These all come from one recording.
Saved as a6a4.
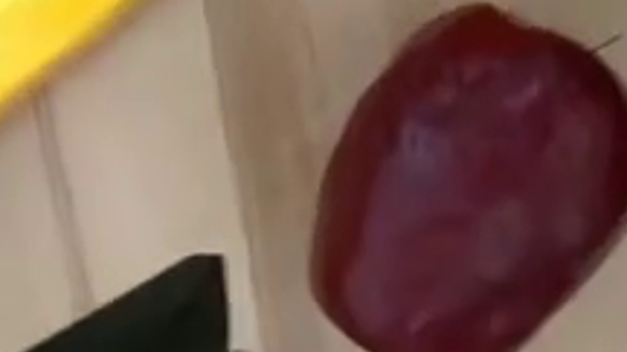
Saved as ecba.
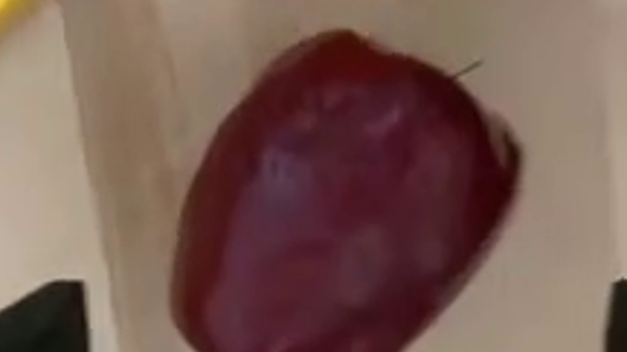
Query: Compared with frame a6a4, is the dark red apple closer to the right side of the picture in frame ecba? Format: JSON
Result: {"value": "no"}
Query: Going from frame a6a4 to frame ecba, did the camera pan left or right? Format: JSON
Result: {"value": "right"}
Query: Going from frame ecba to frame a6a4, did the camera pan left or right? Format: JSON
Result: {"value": "left"}
